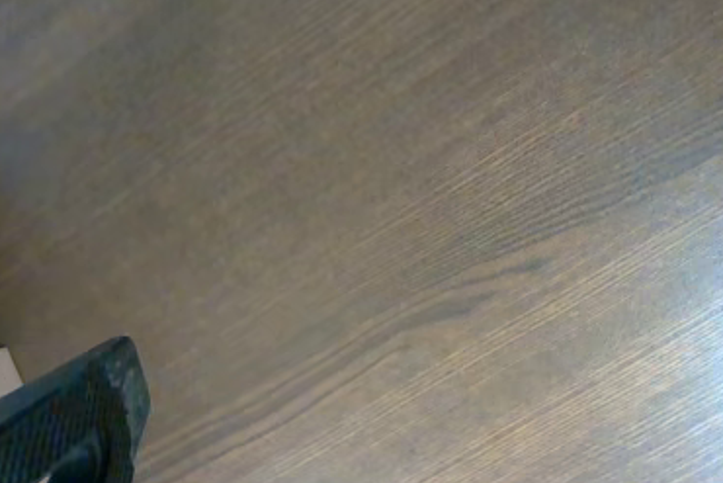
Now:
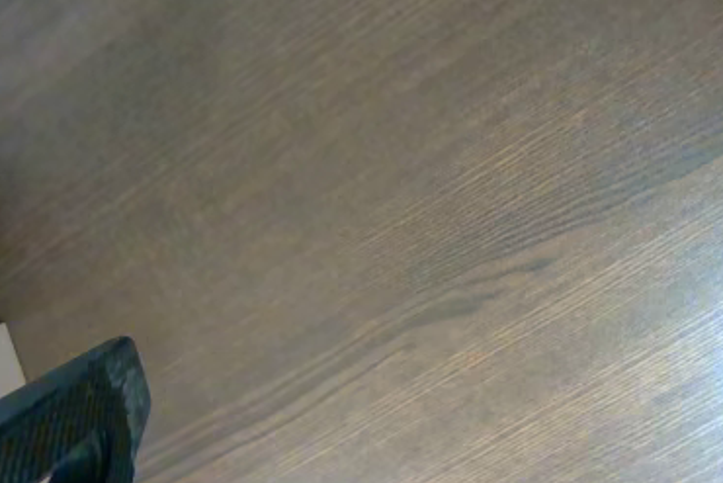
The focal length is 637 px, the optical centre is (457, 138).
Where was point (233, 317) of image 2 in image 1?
[228, 319]
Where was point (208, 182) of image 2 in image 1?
[202, 184]
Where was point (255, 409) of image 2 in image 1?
[250, 411]
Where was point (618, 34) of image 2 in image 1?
[612, 34]
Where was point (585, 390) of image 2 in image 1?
[580, 390]
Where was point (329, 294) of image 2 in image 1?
[324, 295]
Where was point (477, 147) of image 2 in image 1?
[472, 148]
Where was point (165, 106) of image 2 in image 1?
[159, 108]
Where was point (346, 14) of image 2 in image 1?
[341, 15]
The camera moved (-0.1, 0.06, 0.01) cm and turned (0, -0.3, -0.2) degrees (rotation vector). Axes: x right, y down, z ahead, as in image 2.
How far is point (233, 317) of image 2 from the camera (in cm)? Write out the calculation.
Match in image 1: (228, 319)
Lens distortion: small
With the camera's turn undone = (228, 319) rotated by (0, 0.3, 0.2) degrees = (231, 318)
Shift in x = 231 - 233 = -2 px, too small to triangulate
Estimated depth: about 39.9 cm
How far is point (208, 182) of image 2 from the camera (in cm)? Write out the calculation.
Match in image 1: (202, 184)
Lens distortion: small
With the camera's turn undone = (202, 184) rotated by (0, 0.3, 0.2) degrees = (206, 183)
Shift in x = 206 - 208 = -2 px, too small to triangulate
Estimated depth: about 40.5 cm
